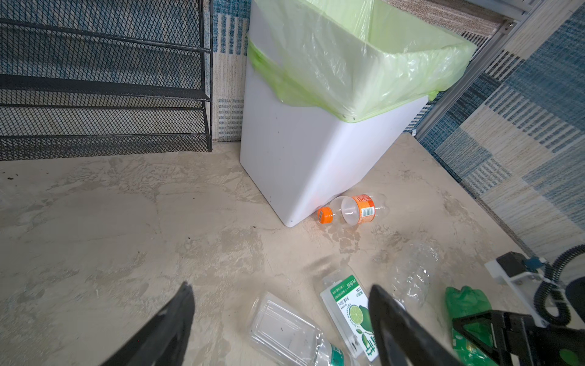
The estimated depth of the surface at 460,299 from the camera is 0.361m.
In camera coordinates, the surface at 430,184 has a depth of 0.619m.
Of the two, the surface at 97,246 and the surface at 514,134, the farther is the surface at 514,134.
From the viewpoint of this photo, the surface at 361,170 is 0.447m away.
From the lens, the surface at 178,212 is about 0.379m away.
The estimated distance from the surface at 266,53 to the surface at 460,299 is 0.500m.
As the crow flies, the surface at 178,212 to the surface at 514,134 is 0.888m.
The distance separating the surface at 430,184 and the surface at 361,170 is roughly 0.328m.
